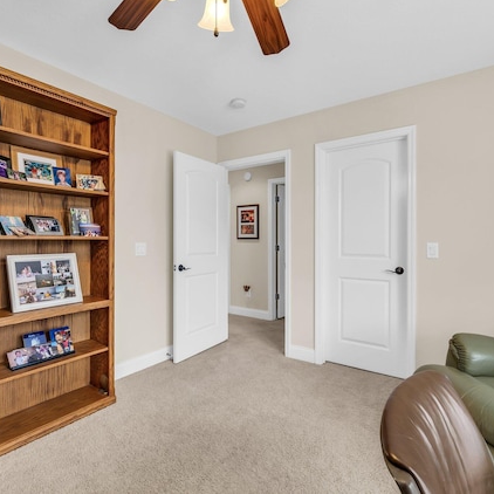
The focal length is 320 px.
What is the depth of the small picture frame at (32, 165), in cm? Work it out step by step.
Opposite edges: (14, 153), (60, 164)
True size ≈ 32.2 cm
Apparent size = sqrt((60 - 14)^2 + (164 - 153)^2) = 47 px
Distance from the camera = focal length * true size / apparent size = 320 * 32.2 / 47 = 219.2 cm
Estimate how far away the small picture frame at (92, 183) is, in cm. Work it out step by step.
Opposite edges: (75, 181), (104, 183)
True size ≈ 21.5 cm
Apparent size = sqrt((104 - 75)^2 + (183 - 181)^2) = 29 px
Distance from the camera = focal length * true size / apparent size = 320 * 21.5 / 29 = 237.2 cm
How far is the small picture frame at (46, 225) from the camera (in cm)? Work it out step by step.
Opposite edges: (26, 224), (61, 226)
True size ≈ 23.7 cm
Apparent size = sqrt((61 - 26)^2 + (226 - 224)^2) = 35 px
Distance from the camera = focal length * true size / apparent size = 320 * 23.7 / 35 = 216.7 cm
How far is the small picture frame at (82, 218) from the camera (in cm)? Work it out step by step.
Opposite edges: (79, 207), (79, 235)
True size ≈ 20.5 cm
Apparent size = 235 - 207 = 28 px
Distance from the camera = focal length * true size / apparent size = 320 * 20.5 / 28 = 234.3 cm
